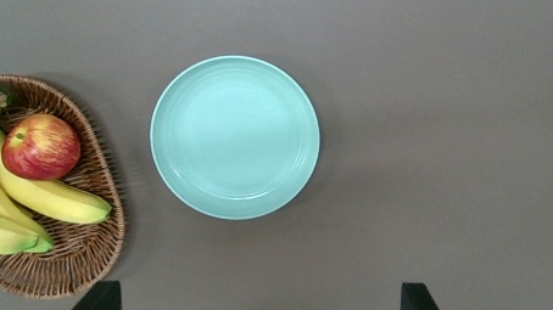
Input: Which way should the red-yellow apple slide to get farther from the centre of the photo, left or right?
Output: left
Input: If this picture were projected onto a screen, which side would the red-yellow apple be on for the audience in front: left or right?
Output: left
